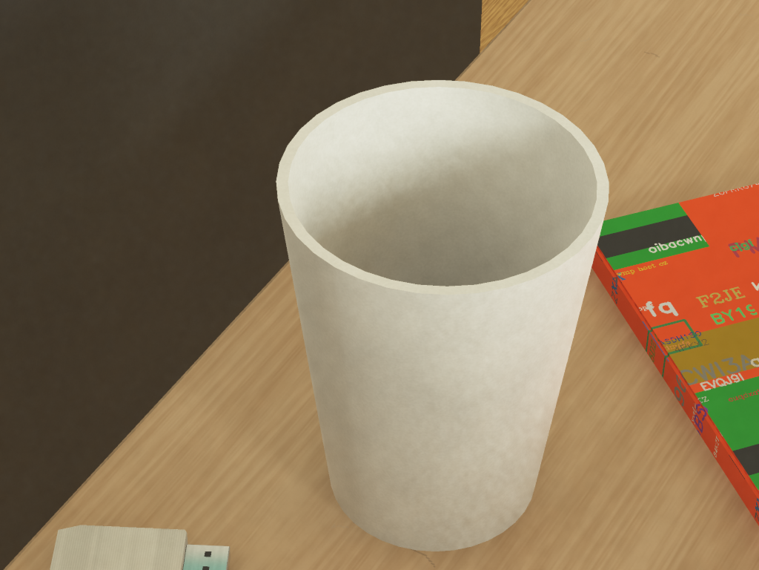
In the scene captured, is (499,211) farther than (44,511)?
No

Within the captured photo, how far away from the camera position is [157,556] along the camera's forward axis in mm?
600

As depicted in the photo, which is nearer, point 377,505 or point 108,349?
point 377,505

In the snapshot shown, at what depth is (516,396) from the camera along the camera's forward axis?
1.878ft

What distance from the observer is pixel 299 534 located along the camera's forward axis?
2.035 ft

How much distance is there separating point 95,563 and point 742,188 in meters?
0.250

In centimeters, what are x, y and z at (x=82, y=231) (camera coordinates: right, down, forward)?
(-11.0, -2.0, 82.6)

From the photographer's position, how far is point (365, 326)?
1.805ft

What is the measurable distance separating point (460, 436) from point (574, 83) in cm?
22.8

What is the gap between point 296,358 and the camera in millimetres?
671

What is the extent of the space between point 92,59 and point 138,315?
0.136 m

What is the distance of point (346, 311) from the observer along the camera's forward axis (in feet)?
1.806

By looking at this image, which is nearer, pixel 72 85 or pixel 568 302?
pixel 568 302

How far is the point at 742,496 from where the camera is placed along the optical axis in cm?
63.0

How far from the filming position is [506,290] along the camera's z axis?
21.10 inches

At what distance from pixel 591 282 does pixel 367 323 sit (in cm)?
16.4

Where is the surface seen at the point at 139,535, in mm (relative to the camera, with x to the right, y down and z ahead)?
(-65, 68, 606)
